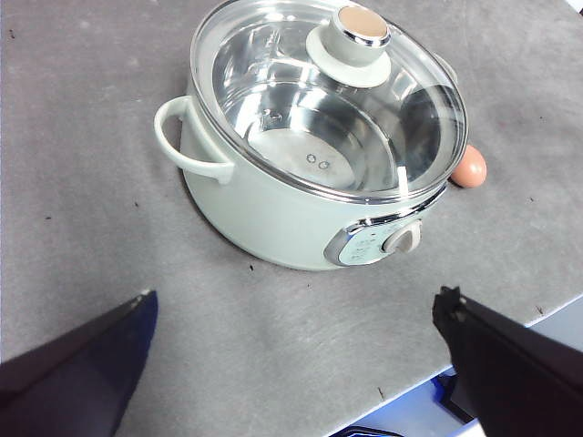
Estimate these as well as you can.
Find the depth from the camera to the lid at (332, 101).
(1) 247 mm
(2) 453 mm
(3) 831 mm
2
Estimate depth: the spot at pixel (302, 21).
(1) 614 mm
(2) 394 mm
2
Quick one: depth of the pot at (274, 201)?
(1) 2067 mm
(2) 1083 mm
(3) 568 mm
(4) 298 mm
4
